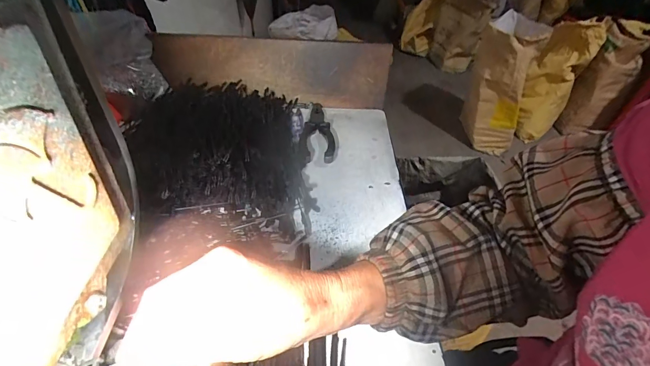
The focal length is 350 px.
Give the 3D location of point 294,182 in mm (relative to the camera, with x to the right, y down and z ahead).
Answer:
(-37, 0, 436)

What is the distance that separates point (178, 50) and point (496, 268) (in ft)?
1.736

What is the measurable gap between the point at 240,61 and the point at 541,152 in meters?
0.469

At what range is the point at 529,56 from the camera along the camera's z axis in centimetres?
172.9

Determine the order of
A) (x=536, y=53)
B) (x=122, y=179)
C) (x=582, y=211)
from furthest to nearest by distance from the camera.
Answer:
1. (x=536, y=53)
2. (x=582, y=211)
3. (x=122, y=179)

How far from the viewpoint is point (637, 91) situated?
202.6cm

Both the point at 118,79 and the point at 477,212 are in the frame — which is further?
the point at 118,79

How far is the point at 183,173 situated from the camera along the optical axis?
38.8 cm

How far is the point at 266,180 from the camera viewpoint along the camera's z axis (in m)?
0.415

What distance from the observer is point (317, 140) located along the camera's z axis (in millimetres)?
537

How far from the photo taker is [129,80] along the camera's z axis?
0.531 metres

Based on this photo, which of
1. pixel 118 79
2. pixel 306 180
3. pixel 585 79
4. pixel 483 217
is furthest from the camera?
pixel 585 79

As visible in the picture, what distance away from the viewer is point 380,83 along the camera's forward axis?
60.8 centimetres

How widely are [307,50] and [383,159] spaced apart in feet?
0.762

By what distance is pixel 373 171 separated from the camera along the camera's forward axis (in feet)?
1.583

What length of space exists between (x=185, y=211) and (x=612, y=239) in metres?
0.367

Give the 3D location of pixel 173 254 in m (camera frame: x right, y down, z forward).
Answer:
(-0.150, 0.071, 0.352)

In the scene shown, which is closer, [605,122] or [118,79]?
[118,79]

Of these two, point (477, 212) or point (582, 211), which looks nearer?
point (582, 211)

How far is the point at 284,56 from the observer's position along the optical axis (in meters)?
0.585

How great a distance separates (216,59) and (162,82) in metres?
0.095

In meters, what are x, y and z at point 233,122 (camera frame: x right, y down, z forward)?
(-0.122, -0.080, 0.471)

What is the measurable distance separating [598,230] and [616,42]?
2.395 m
